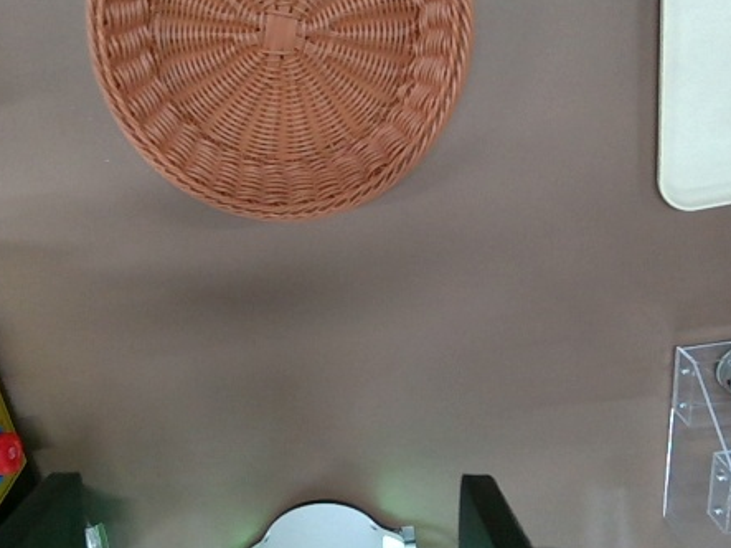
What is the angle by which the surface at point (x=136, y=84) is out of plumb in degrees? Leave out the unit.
34

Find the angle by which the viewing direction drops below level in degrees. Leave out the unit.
67

